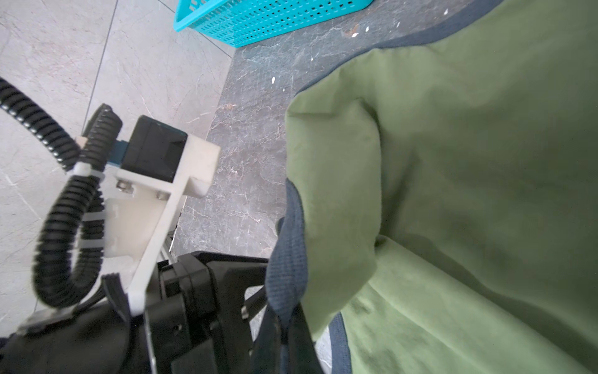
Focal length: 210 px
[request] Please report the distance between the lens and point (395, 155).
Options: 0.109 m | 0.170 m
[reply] 0.170 m
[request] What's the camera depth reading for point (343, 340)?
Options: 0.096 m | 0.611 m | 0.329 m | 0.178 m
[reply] 0.178 m
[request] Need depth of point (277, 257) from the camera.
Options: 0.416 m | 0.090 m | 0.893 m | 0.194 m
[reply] 0.090 m
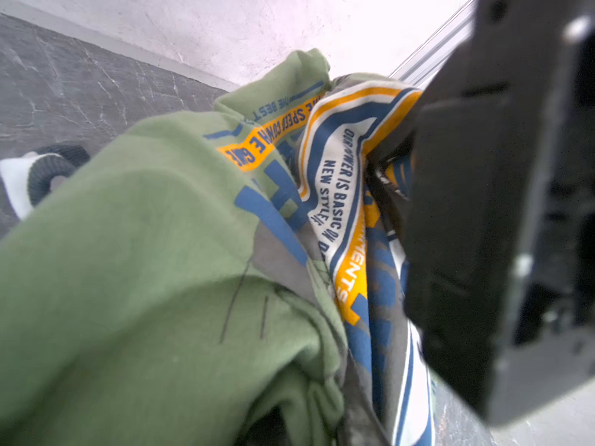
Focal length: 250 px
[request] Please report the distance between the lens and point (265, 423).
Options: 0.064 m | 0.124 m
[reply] 0.064 m
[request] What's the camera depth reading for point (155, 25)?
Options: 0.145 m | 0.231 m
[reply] 0.231 m
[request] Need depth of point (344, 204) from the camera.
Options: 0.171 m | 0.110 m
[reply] 0.110 m
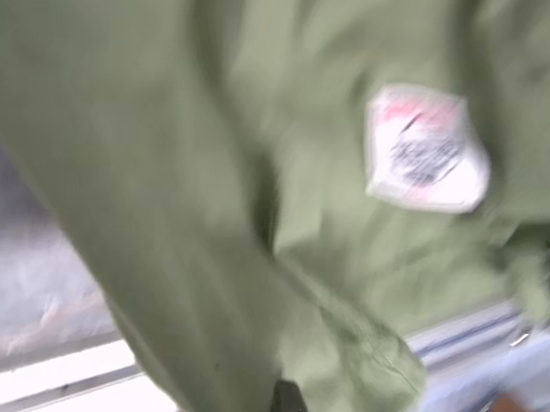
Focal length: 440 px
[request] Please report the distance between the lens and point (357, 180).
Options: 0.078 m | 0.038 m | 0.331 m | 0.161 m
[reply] 0.161 m
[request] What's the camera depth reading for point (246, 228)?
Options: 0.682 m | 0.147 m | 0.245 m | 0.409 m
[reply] 0.147 m
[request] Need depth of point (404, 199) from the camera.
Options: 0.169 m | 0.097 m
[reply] 0.169 m
